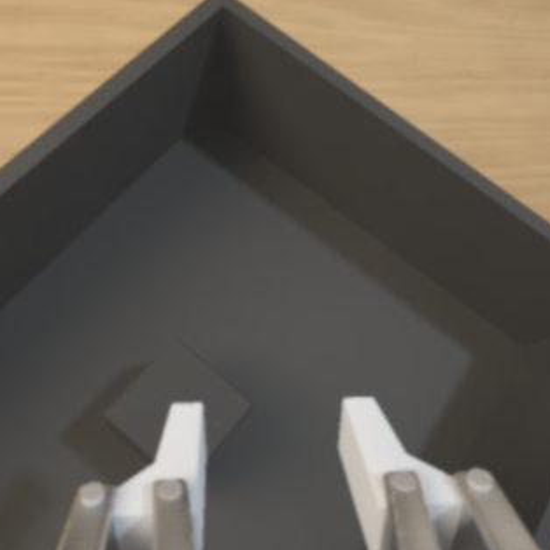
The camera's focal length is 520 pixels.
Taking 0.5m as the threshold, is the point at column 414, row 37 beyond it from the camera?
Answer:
No
